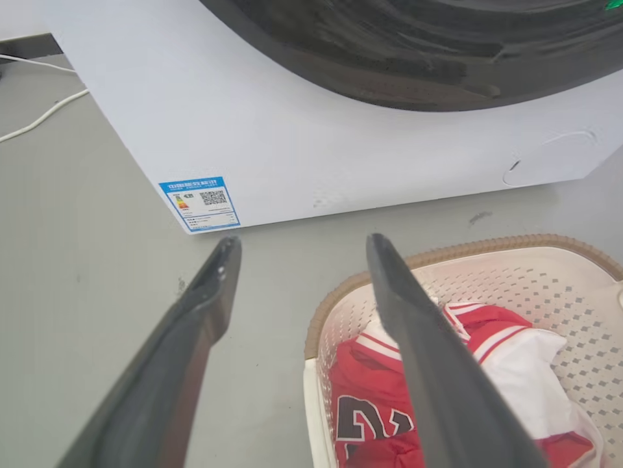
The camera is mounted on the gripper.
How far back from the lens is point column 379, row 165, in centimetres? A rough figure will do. 38 centimetres
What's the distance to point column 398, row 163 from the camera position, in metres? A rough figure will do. 0.38 metres
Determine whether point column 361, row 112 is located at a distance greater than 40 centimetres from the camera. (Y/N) N
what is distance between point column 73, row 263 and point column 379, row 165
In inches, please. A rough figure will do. 18 inches
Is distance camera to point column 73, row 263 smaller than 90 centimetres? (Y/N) Y
